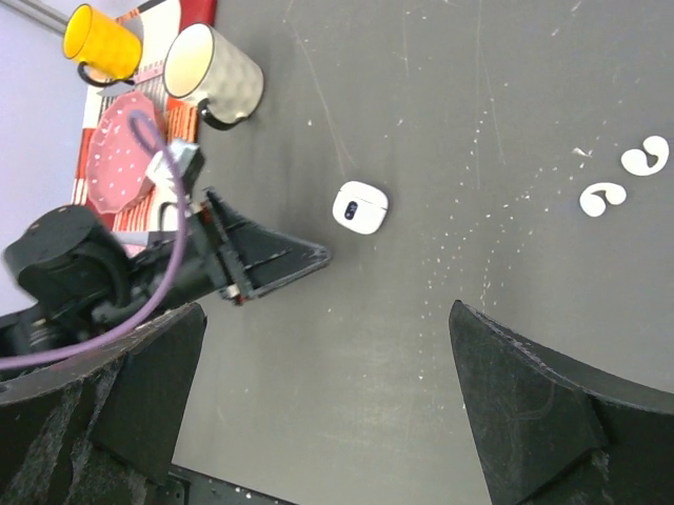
- Could you work out the distance between the surface at (x=210, y=100) and the surface at (x=97, y=488)?
[A] 450 millimetres
[B] 296 millimetres
- A
- Could you work out the distance between the surface at (x=562, y=311) and the surface at (x=288, y=298)?
[A] 121 millimetres
[B] 55 millimetres
[C] 264 millimetres
[D] 25 millimetres
- C
- Could you work out the distance between the surface at (x=166, y=35) and the surface at (x=272, y=52)?
[A] 54 millimetres
[B] 248 millimetres
[C] 116 millimetres
- B
- Where along the depth axis is the surface at (x=614, y=426), counting from the camera?
[A] 64 millimetres
[B] 44 millimetres
[C] 30 millimetres
- A
- Compare the depth of the surface at (x=97, y=488) and the surface at (x=272, y=52); which is closer to the camera?
[A] the surface at (x=97, y=488)
[B] the surface at (x=272, y=52)
- A
- Compared with the surface at (x=288, y=298), is the surface at (x=166, y=35) closer to the camera?
[A] No
[B] Yes
- A
